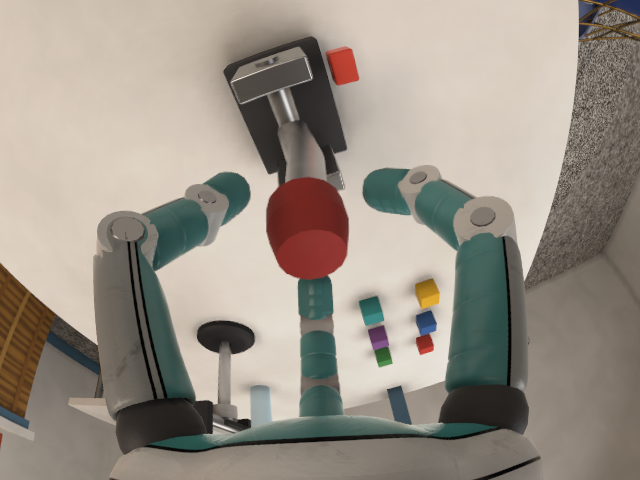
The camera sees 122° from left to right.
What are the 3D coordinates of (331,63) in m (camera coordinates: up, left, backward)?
(0.125, -0.008, -0.188)

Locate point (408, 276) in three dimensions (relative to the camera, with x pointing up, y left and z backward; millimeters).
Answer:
(-59, -143, -472)

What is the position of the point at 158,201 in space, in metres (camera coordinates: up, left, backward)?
(0.045, 0.187, -0.313)

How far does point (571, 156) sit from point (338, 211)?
1932 mm

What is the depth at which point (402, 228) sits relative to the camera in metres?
0.396

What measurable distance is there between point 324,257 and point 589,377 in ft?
8.951

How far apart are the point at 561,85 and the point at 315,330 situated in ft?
1.348

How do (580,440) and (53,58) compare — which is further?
(580,440)

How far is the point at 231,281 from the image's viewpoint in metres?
0.422

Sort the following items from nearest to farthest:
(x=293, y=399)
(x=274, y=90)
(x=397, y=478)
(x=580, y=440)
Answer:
1. (x=397, y=478)
2. (x=274, y=90)
3. (x=293, y=399)
4. (x=580, y=440)

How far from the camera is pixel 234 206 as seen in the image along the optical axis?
109mm

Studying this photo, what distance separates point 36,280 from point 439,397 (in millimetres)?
2327

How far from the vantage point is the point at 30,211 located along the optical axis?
0.278 metres

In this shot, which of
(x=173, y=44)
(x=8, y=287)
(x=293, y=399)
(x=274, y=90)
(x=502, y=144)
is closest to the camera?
(x=274, y=90)

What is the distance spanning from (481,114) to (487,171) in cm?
8.6

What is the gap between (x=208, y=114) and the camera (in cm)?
25.7

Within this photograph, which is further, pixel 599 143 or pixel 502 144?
pixel 599 143

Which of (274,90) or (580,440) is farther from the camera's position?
(580,440)

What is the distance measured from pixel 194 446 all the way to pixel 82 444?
310.6 centimetres

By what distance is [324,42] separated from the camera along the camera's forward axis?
0.227 m

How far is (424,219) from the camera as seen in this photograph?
3.77 inches

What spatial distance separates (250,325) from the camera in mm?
509

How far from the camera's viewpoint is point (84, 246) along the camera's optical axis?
336mm
